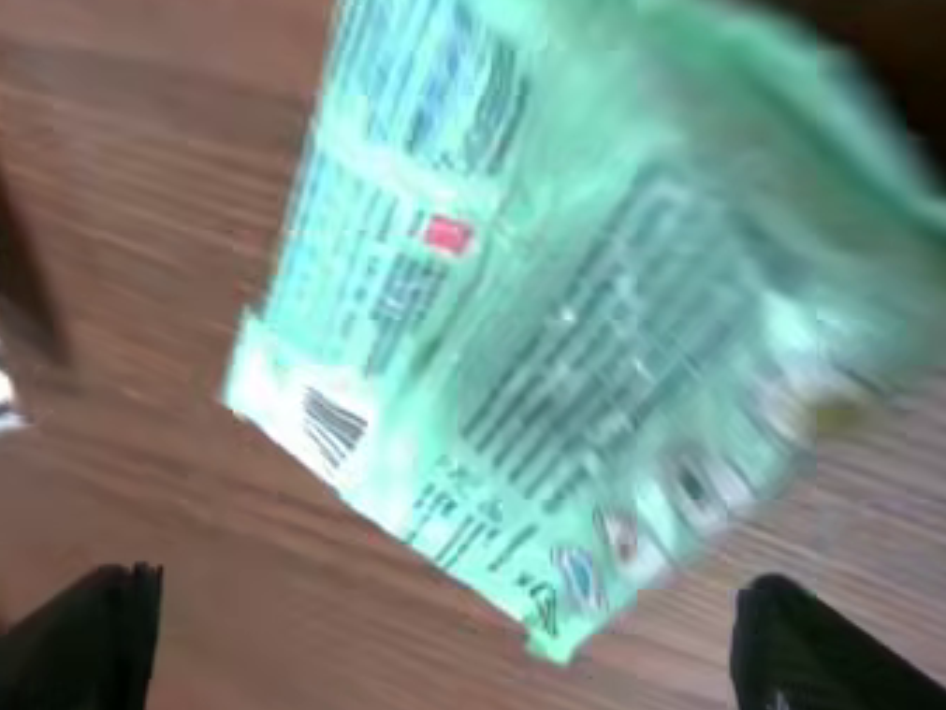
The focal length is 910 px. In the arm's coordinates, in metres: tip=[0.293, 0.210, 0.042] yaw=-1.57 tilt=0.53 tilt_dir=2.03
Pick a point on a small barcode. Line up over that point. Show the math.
Small barcode: at (335, 427)
Going straight down, the gripper lands at: (561, 429)
Gap right in the picture ≈ -0.040 m
Gap up in the picture ≈ -0.025 m
Picture right, in the arm's axes = (cos(yaw), sin(yaw)) = (cos(-1.57), sin(-1.57)) = (0.001, -1.000)
Picture up, in the arm's axes = (-sin(yaw), cos(yaw)) = (1.000, 0.001)
Move = gap right × picture right + gap up × picture up = -0.040 × (0.001, -1.000) + (-0.025) × (1.000, 0.001) = (-0.025, 0.040) m
New position = tip + move = (0.293, 0.210) + (-0.025, 0.040) = (0.268, 0.250) m
Length of the move = √((-0.025)² + 0.040²) = 0.047 m
Lined up before the move (within 0.02 m)? 0.047 ≥ 0.02, so no
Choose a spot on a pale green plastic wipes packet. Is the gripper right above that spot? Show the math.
Pale green plastic wipes packet: at (635, 259)
Going straight down, the gripper lands at: (561, 429)
Gap right in the picture ≈ 0.006 m
Gap up in the picture ≈ 0.029 m
Picture right, in the arm's axes = (cos(yaw), sin(yaw)) = (cos(-1.57), sin(-1.57)) = (0.001, -1.000)
Picture up, in the arm's axes = (-sin(yaw), cos(yaw)) = (1.000, 0.001)
Move = gap right × picture right + gap up × picture up = 0.006 × (0.001, -1.000) + 0.029 × (1.000, 0.001) = (0.029, -0.006) m
New position = tip + move = (0.293, 0.210) + (0.029, -0.006) = (0.322, 0.204) m
Length of the move = √(0.029² + (-0.006)²) = 0.030 m
Lined up (within 0.02 m)? 0.030 ≥ 0.02, so no
